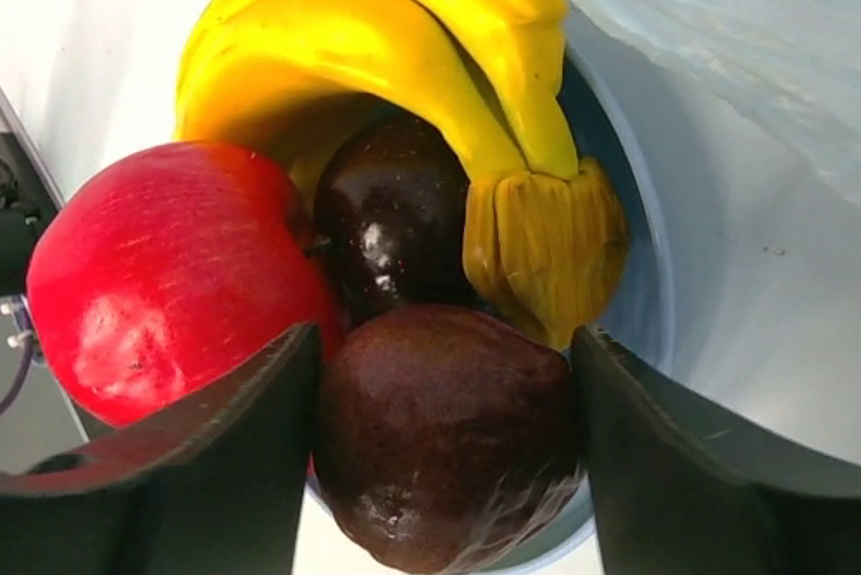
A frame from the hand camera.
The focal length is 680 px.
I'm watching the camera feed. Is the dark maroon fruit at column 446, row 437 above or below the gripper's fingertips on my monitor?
Below.
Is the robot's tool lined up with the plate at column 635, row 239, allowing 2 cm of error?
No.
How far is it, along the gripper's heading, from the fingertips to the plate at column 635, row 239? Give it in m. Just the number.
0.031
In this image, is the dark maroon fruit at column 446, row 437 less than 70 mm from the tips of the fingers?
Yes.
